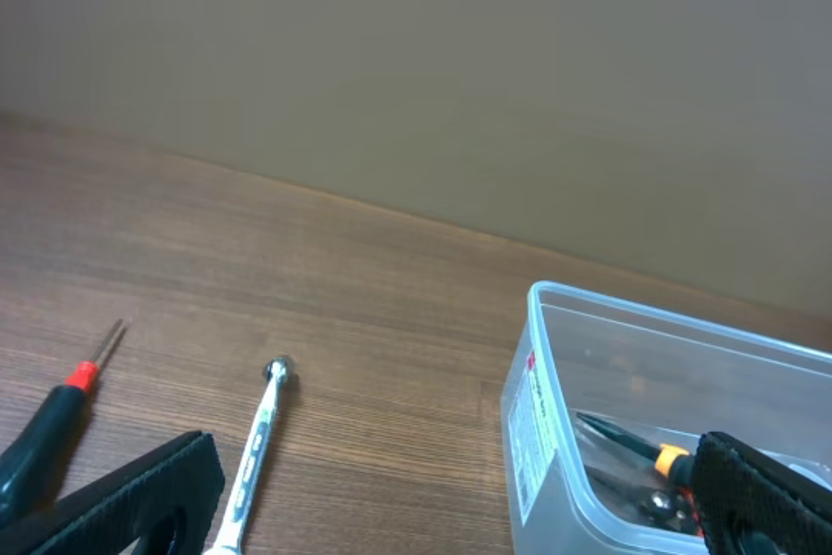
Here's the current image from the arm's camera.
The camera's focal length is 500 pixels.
Relative to the gripper, where exactly is the red-handled screwdriver at [8, 492]: left/right, above/below, ahead/behind? No need to be exact.
=> left 19cm, then down 10cm, then forward 8cm
